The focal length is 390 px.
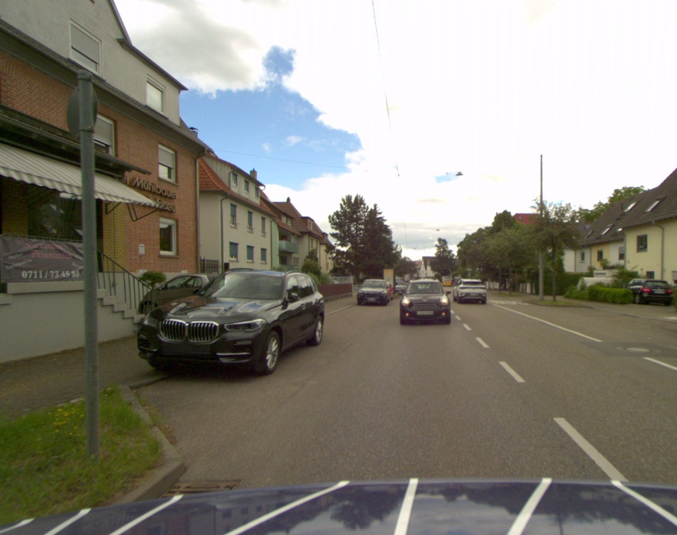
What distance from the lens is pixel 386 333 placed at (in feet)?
39.6

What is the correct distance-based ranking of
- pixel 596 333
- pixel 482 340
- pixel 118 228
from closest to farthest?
pixel 482 340 → pixel 596 333 → pixel 118 228

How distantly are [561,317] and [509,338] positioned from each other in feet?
25.7

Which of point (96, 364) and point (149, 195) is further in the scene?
point (149, 195)

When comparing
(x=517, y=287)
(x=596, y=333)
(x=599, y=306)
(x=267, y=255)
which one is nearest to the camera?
(x=596, y=333)

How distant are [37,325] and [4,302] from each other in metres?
0.77

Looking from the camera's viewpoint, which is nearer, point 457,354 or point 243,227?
point 457,354

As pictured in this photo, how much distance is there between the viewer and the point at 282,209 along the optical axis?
165 feet

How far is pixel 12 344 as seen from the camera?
791 centimetres

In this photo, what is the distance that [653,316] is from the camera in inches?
599

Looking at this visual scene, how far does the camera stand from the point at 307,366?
8.02 metres

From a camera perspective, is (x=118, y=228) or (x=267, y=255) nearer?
(x=118, y=228)

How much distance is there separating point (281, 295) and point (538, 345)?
6365 mm

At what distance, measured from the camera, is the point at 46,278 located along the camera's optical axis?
8573 mm

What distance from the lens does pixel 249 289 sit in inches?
311

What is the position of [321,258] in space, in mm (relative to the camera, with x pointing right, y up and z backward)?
(-2025, 1401, -65003)

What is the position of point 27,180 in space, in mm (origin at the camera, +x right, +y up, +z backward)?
(-5354, 1509, -8298)

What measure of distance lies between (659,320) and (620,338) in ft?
20.9

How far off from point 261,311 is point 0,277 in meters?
5.88

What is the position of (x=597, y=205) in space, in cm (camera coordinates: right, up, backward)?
(4546, 1106, -6205)

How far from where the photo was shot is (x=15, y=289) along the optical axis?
802 cm

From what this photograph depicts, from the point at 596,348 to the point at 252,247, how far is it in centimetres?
3007

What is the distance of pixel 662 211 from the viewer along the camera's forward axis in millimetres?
23466
